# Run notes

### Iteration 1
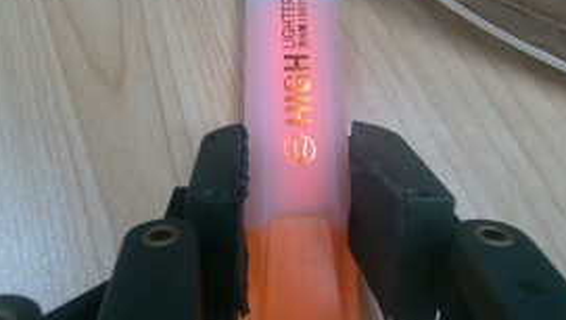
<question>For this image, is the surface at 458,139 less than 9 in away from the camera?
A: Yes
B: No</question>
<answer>A</answer>
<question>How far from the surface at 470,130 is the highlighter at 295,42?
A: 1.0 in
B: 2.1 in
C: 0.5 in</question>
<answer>B</answer>
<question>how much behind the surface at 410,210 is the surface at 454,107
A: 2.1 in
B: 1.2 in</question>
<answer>A</answer>

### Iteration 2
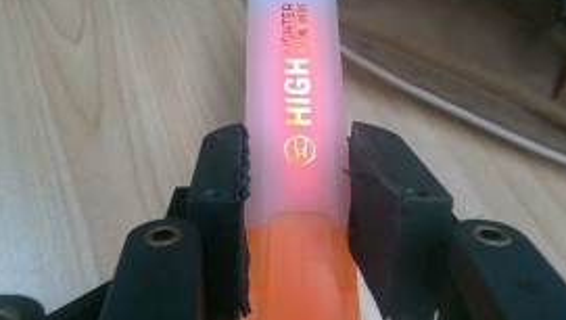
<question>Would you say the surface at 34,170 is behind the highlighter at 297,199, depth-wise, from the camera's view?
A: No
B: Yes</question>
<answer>B</answer>

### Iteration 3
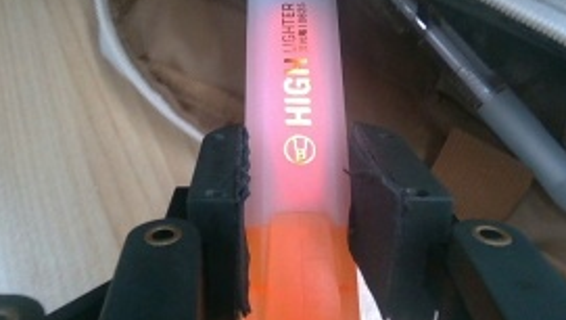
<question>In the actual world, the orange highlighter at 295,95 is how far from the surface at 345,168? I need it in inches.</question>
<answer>0.7 in.</answer>
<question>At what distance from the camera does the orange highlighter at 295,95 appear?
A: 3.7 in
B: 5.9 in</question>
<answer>A</answer>
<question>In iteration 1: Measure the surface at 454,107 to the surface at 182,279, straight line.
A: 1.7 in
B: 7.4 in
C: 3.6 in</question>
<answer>C</answer>

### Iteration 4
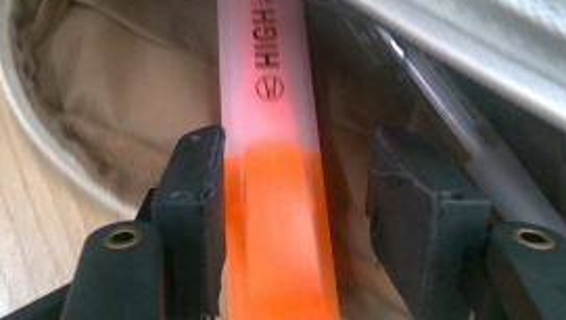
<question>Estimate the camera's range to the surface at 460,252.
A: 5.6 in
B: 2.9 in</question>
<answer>B</answer>
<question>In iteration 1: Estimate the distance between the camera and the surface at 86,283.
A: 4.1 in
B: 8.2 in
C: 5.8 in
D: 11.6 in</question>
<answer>A</answer>
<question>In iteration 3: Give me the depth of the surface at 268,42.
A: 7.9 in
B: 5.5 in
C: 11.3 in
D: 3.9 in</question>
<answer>D</answer>
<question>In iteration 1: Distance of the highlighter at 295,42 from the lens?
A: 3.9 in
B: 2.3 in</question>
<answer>A</answer>
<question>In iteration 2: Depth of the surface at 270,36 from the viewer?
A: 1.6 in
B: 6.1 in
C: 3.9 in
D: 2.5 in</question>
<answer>C</answer>
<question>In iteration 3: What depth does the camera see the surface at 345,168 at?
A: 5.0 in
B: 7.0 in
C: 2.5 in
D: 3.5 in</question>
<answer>D</answer>
